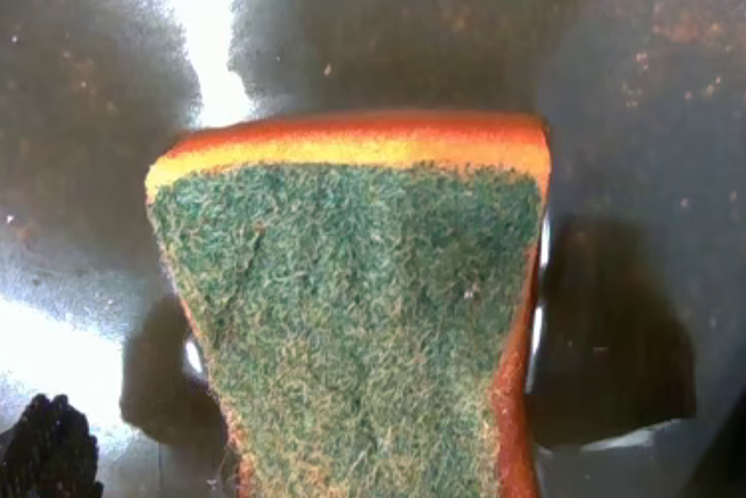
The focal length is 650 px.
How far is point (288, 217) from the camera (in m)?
0.088
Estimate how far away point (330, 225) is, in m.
0.087
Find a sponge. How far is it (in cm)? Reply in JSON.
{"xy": [346, 225], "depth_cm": 8.7}
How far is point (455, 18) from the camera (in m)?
0.099
